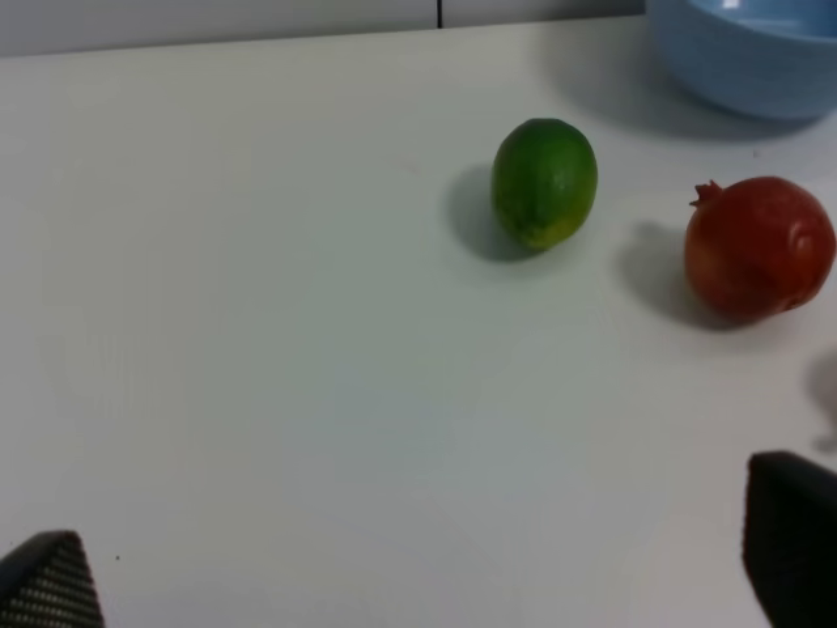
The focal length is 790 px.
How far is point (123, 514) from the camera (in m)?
0.377
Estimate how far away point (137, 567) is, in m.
0.360
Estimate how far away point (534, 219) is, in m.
0.443
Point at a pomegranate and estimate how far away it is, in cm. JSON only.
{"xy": [759, 247], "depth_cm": 39.5}
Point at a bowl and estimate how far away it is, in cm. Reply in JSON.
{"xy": [733, 71], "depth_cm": 50.9}
